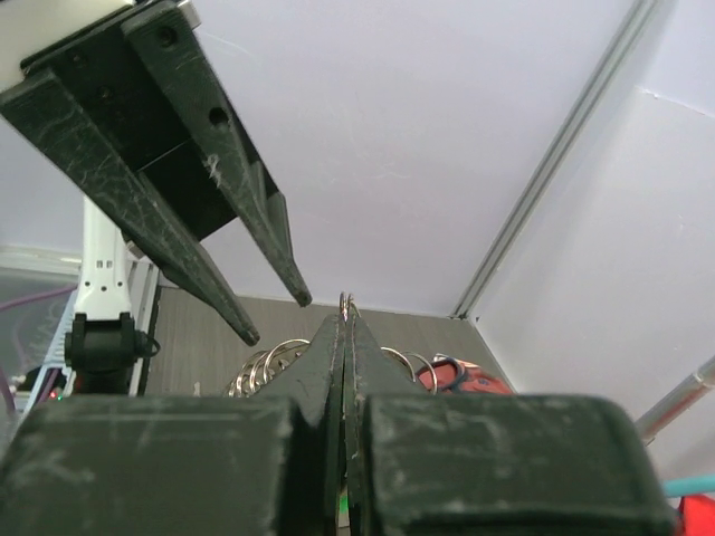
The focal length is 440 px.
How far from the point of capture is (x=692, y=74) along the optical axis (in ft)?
2.23

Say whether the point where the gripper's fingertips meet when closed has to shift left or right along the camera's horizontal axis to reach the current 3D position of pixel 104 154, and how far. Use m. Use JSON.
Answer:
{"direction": "left", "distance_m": 0.088}

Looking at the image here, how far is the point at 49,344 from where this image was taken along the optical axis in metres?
0.64

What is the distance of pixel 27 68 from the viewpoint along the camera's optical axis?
5.84 inches

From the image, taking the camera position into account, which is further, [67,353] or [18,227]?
[18,227]

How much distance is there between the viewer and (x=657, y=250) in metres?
0.70

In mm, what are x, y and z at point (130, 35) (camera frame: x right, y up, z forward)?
(-76, 81, 149)

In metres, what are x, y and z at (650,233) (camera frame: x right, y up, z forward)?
(0.490, 0.064, 0.710)

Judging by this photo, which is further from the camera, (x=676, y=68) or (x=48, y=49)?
(x=676, y=68)

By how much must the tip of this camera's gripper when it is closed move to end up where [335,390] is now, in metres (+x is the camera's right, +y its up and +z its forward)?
(-0.001, -0.005, -0.065)

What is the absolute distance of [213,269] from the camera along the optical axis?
6.99 inches

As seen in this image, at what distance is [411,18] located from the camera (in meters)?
0.70

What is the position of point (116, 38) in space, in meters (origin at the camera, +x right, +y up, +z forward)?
(-0.084, 0.084, 0.155)

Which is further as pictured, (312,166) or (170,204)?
(312,166)

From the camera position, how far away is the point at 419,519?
0.097 ft

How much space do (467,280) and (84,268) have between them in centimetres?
82.3

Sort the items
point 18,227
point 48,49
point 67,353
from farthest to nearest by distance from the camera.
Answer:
point 18,227 > point 67,353 > point 48,49

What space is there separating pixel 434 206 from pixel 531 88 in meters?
0.28

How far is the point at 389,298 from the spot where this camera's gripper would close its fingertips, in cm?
90.6

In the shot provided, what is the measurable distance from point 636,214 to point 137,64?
0.80 metres

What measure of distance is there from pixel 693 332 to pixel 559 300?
246mm

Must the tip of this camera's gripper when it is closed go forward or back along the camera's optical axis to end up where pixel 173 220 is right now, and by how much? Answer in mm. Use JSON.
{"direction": "forward", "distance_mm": 25}

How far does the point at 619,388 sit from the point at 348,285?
55.6 cm

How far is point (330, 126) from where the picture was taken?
77.8cm

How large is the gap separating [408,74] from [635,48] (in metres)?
0.41

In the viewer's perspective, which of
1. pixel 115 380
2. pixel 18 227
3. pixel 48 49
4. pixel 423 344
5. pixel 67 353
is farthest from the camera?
pixel 423 344

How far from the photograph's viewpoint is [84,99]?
16.0 centimetres
